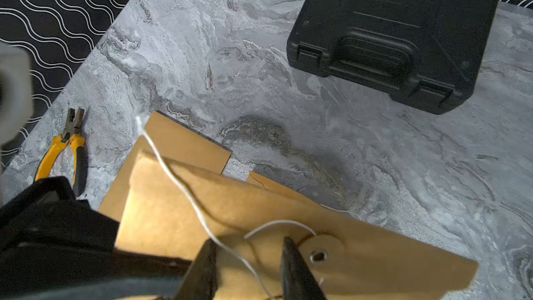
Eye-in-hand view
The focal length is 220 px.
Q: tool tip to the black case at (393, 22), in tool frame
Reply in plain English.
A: Looks like 8 in to the right, 3 in up and 11 in forward.
